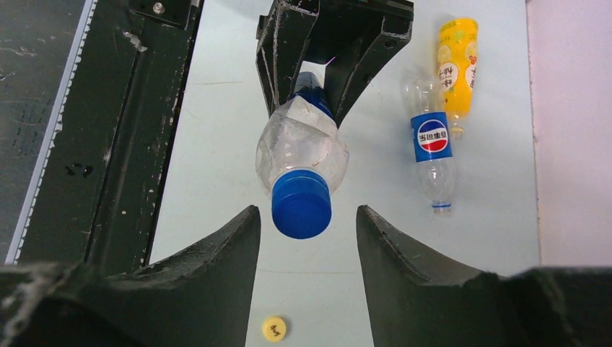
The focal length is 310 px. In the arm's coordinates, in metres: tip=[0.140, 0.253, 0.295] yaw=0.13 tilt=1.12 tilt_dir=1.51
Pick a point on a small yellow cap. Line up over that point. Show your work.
Small yellow cap: at (274, 329)
Going straight down, the gripper lands at: (306, 211)
Error right in the image ~ 0.060 m (as if seen from straight overhead; perspective puts the point's pixel left of the landing spot)
Error up in the image ~ -0.131 m
Image right, in the arm's axes = (cos(yaw), sin(yaw)) = (cos(0.13), sin(0.13)) = (0.992, 0.130)
Image up, in the arm's axes = (-sin(yaw), cos(yaw)) = (-0.130, 0.992)
Move = error right * image right + error up * image up = 0.060 * (0.992, 0.130) + (-0.131) * (-0.130, 0.992) = (0.077, -0.122) m
Goal = tip + move = (0.140, 0.253) + (0.077, -0.122) = (0.217, 0.131) m
Length of the move = sqrt(0.077**2 + (-0.122)**2) = 0.144 m
Already lined up (within 0.02 m)? 0.144 >= 0.02, so no
